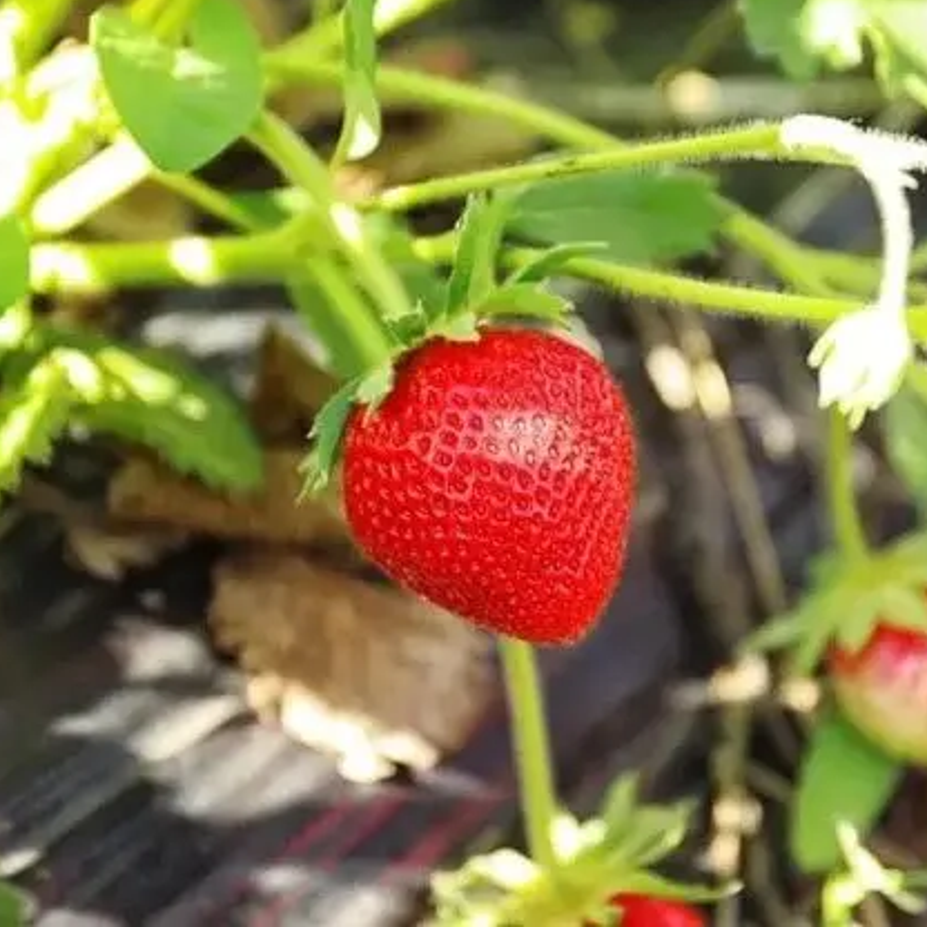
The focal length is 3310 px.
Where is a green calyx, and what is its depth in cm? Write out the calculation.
Location: (446, 321)
Edge pixels: (301, 464), (589, 244)
Span in the image = √((589 - 301)² + (464 - 244)²) = 362 px
True span ≈ 3.5 cm
Depth = focal length · true span / span in the image = 3310 · 3.5 / 362 = 32.0 cm
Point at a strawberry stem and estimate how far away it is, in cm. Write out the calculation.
Location: (531, 747)
Edge pixels: (513, 638), (547, 870)
Span in the image = √((547 - 513)² + (870 - 638)²) = 234 px
True span ≈ 2.5 cm
Depth = focal length · true span / span in the image = 3310 · 2.5 / 234 = 35.4 cm
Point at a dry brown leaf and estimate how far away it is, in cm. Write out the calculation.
Location: (350, 662)
Edge pixels: (215, 591), (473, 727)
Span in the image = √((473 - 215)² + (727 - 591)²) = 292 px
True span ≈ 3.4 cm
Depth = focal length · true span / span in the image = 3310 · 3.4 / 292 = 38.5 cm
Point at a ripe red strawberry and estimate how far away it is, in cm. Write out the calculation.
Location: (498, 482)
Edge pixels: (435, 339), (567, 642)
Span in the image = √((567 - 435)² + (642 - 339)²) = 331 px
True span ≈ 3.2 cm
Depth = focal length · true span / span in the image = 3310 · 3.2 / 331 = 32.0 cm
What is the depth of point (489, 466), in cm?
32.0
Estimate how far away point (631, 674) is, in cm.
40.9
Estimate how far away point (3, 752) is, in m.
0.363
